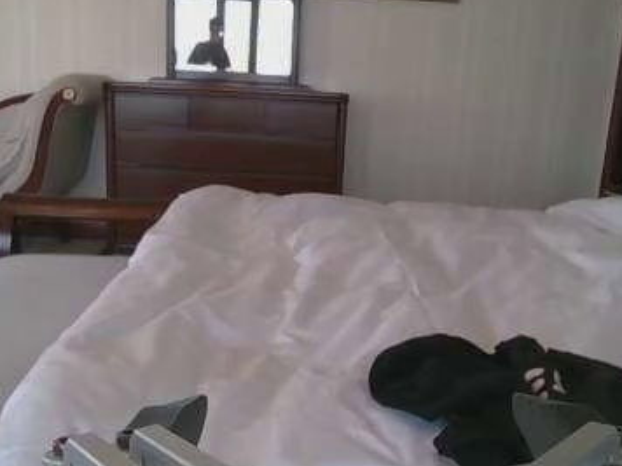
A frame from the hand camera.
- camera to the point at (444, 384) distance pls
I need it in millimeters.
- 675 mm.
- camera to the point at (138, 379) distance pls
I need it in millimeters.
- 680 mm.
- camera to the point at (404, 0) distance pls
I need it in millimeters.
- 3713 mm.
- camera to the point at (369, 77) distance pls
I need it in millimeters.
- 3790 mm.
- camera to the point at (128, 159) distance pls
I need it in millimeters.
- 3334 mm.
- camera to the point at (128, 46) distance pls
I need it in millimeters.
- 3683 mm.
